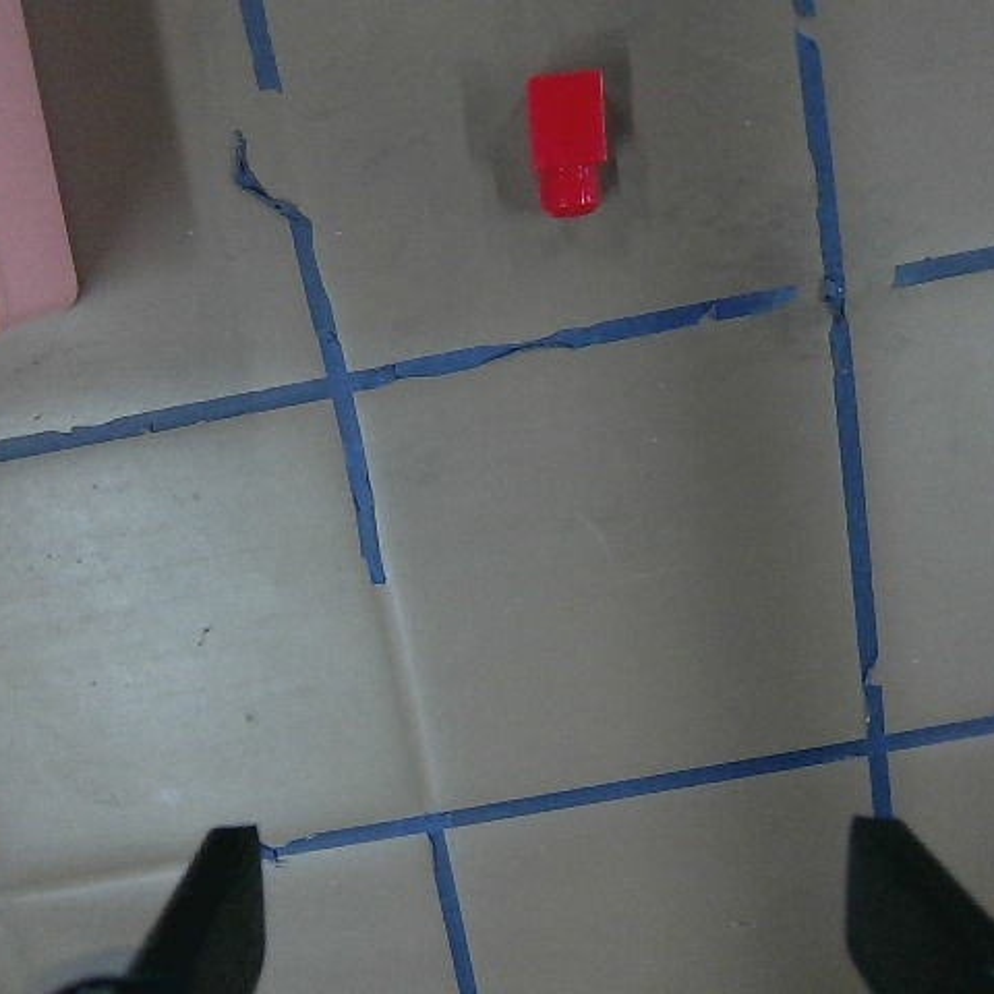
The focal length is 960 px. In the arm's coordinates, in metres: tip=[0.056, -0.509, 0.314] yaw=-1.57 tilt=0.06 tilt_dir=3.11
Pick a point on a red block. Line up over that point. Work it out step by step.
Red block: pixel (568, 133)
Going straight down, the gripper lands at: (505, 501)
Gap right in the image ~ 0.028 m
Gap up in the image ~ 0.164 m
Image right, in the arm's axes = (cos(yaw), sin(yaw)) = (cos(-1.57), sin(-1.57)) = (0.001, -1.000)
Image up, in the arm's axes = (-sin(yaw), cos(yaw)) = (1.000, 0.001)
Move = gap right * image right + gap up * image up = 0.028 * (0.001, -1.000) + 0.164 * (1.000, 0.001) = (0.164, -0.028) m
Goal = tip + move = (0.056, -0.509) + (0.164, -0.028) = (0.220, -0.537) m
Length of the move = sqrt(0.164**2 + (-0.028)**2) = 0.166 m
Lined up to begin with (within 0.02 m)? 0.166 >= 0.02, so no
